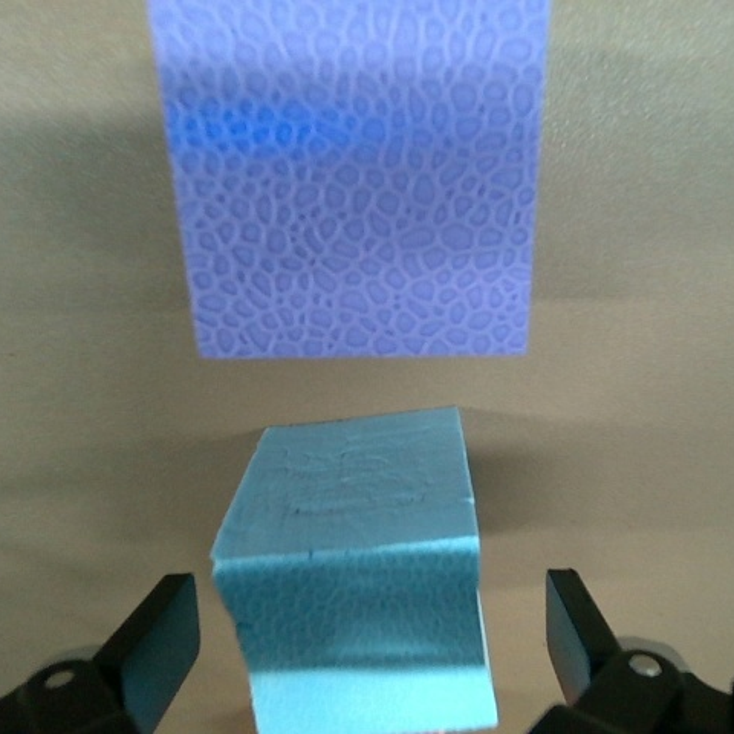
What left/right and up/down correction puts the blue block seen at column 344, row 554 dead ahead of the jaws?
You'd go 0.3 centimetres left and 2.6 centimetres up.
For the purple block seen at column 352, row 138, give the up-or-down offset from the gripper's boresight in the wrist image.
Go 10.4 centimetres up.
Along the viewing direction, how far away is the blue block seen at column 344, row 554?
Estimated at 12.2 centimetres.
